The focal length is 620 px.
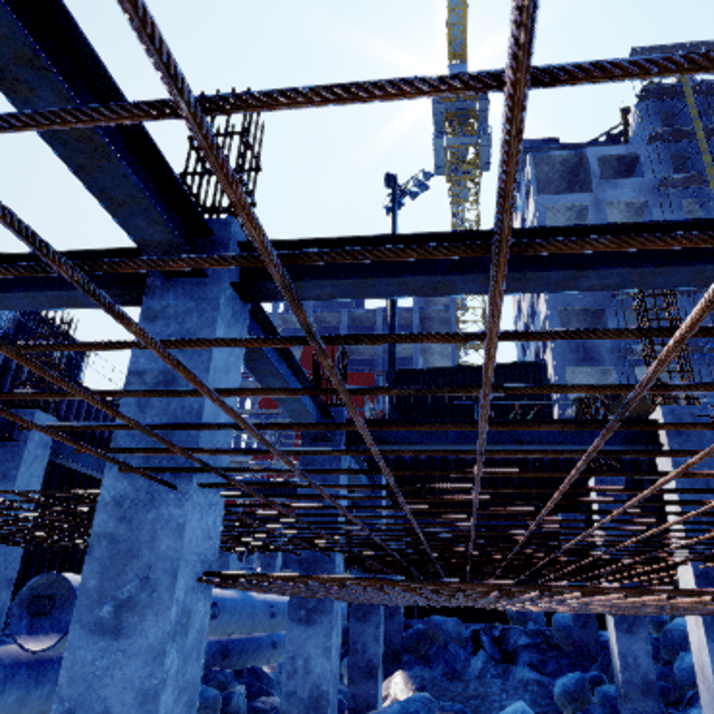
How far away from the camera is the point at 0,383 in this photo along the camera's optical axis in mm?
15846

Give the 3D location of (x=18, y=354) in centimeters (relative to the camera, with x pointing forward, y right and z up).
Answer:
(183, -100, 2)

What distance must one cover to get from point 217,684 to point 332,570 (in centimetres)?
412

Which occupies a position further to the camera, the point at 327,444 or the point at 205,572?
the point at 327,444

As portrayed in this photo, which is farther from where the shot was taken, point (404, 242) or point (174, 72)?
point (404, 242)

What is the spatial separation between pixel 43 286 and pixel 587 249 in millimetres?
4906

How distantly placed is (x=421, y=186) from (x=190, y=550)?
78.0 feet

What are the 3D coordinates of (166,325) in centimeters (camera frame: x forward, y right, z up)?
(441, -136, 25)

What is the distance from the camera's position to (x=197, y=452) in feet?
10.3

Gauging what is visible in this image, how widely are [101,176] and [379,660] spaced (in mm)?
11616

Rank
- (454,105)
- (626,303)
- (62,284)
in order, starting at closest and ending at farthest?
(62,284) → (626,303) → (454,105)

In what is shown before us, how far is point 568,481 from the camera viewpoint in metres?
3.23

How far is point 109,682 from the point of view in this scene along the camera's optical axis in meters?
3.64

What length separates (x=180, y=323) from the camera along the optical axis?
440 centimetres

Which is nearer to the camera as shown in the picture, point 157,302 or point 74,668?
point 74,668

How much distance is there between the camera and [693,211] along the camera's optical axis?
43.1 meters

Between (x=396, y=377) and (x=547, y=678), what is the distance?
1142cm

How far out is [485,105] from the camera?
194ft

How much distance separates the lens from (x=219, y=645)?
37.7 ft

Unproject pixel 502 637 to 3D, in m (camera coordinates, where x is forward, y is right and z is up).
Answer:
(17.89, 3.96, -7.51)

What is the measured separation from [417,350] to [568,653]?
49.3 meters

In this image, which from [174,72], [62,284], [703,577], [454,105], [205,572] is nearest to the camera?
[174,72]

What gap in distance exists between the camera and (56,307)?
5113mm
